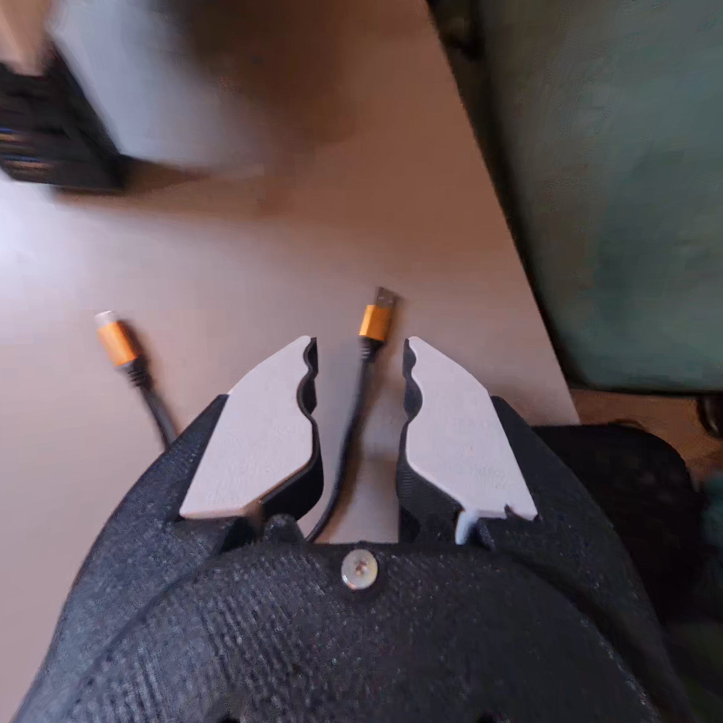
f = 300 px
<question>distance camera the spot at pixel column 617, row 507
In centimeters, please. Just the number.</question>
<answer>16.8</answer>
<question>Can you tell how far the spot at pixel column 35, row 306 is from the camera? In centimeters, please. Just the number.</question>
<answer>14.9</answer>
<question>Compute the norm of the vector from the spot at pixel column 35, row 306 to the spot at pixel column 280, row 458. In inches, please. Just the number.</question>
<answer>6.6</answer>
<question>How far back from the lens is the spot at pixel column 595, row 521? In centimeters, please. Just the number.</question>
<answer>6.1</answer>
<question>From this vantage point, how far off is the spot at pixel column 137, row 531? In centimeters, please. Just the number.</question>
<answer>5.8</answer>
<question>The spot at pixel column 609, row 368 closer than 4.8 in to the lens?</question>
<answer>no</answer>
